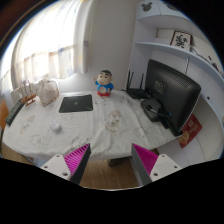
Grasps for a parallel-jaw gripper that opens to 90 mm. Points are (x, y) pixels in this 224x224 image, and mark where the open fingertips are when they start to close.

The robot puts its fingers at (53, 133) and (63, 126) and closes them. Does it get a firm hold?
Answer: No

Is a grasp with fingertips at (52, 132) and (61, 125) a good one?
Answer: Yes

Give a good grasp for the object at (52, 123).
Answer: [[50, 130], [59, 122]]

